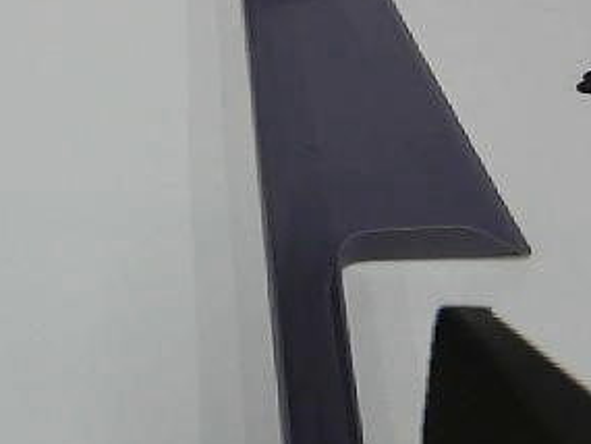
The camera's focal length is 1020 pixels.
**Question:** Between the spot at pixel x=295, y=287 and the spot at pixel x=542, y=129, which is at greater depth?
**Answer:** the spot at pixel x=542, y=129

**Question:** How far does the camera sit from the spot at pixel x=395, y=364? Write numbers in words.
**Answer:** forty-three centimetres

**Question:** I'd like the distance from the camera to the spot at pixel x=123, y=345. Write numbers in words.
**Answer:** forty-three centimetres

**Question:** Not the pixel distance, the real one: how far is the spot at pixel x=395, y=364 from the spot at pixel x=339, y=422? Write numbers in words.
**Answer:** four centimetres

